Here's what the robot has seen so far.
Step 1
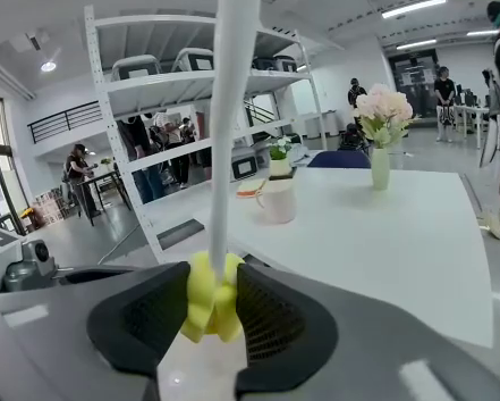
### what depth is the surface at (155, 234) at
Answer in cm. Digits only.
82.4

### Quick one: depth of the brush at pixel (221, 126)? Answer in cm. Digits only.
6.0

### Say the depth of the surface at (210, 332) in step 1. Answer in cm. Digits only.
10.6

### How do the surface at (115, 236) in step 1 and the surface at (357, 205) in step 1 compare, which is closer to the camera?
surface at (357, 205) in step 1

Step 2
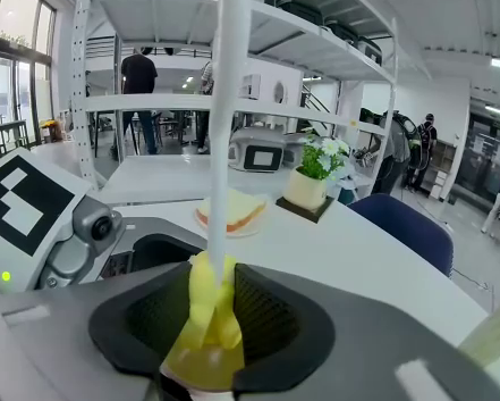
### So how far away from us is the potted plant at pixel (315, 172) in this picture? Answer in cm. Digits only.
37.1

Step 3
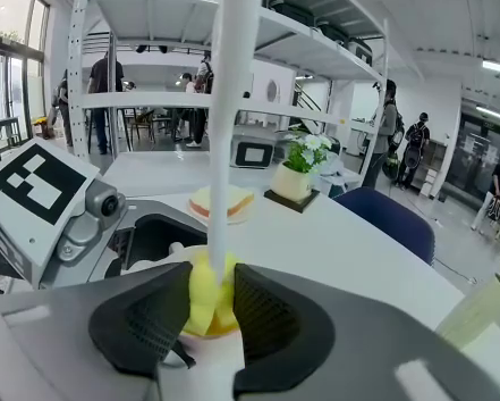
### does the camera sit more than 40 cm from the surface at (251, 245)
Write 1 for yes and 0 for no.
0

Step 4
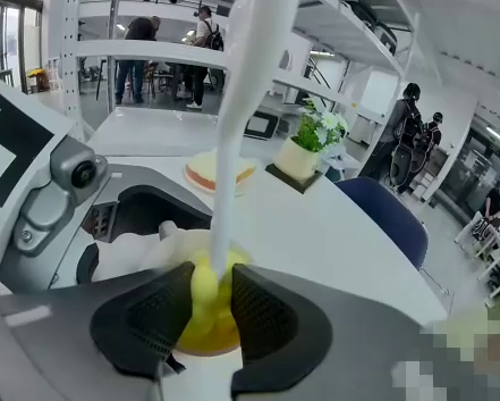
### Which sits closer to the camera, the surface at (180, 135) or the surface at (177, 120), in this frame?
surface at (180, 135)

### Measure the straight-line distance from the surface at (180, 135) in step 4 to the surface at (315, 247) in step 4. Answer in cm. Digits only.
71.8

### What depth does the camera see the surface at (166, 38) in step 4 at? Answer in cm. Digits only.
282.3

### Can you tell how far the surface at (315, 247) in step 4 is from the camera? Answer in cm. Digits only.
28.1

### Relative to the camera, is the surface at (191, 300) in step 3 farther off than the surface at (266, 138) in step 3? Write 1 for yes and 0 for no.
0

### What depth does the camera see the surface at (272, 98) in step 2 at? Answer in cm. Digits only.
369.2

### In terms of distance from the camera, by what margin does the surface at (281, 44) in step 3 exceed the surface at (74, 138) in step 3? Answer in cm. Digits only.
42.3

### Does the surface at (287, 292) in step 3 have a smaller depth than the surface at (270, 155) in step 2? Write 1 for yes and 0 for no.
1

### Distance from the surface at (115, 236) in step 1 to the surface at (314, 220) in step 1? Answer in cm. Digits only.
225.5

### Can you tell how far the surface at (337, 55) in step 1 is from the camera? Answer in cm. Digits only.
362.5

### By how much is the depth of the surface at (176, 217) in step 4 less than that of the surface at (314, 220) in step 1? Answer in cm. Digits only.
30.0

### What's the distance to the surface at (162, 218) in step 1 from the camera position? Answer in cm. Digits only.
91.8

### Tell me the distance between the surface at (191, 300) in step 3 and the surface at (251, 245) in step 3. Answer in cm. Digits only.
20.2

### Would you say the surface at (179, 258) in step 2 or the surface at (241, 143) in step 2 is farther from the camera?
surface at (241, 143) in step 2

